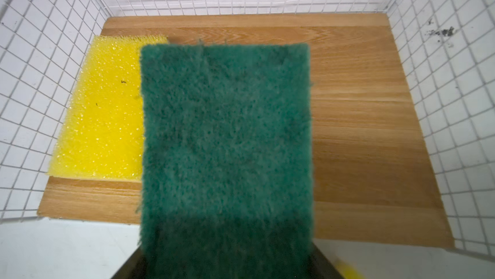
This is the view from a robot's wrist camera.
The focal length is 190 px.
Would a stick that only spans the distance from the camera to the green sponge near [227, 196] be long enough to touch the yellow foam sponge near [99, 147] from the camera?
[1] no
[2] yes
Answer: 1
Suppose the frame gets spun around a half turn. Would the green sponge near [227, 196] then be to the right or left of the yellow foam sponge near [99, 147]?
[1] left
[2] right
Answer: 1
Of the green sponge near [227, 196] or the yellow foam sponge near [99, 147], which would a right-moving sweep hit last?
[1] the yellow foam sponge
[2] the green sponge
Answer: 2
